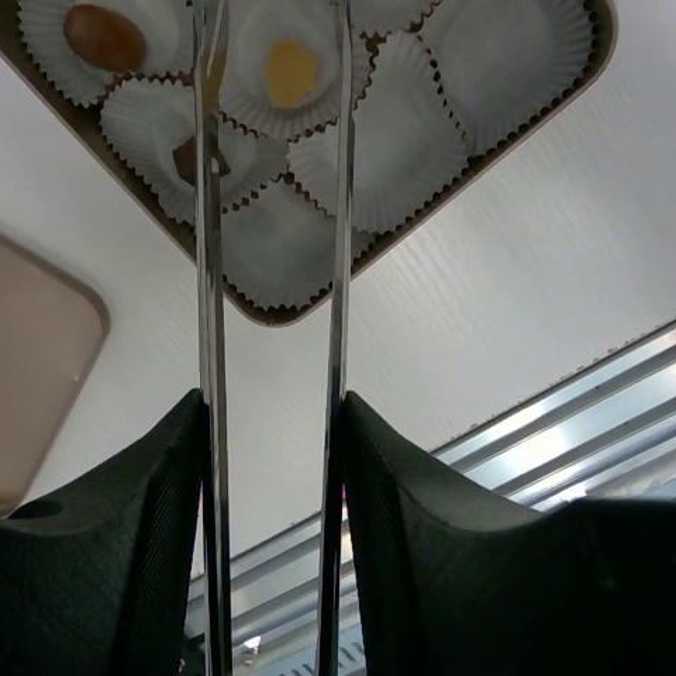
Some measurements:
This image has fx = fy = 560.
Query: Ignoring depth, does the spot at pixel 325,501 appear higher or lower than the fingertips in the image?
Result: lower
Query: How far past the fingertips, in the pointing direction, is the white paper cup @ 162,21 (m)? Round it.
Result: 0.19 metres
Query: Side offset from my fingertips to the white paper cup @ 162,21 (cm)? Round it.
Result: 5 centimetres to the left
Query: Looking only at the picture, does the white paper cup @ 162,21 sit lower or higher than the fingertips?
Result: higher
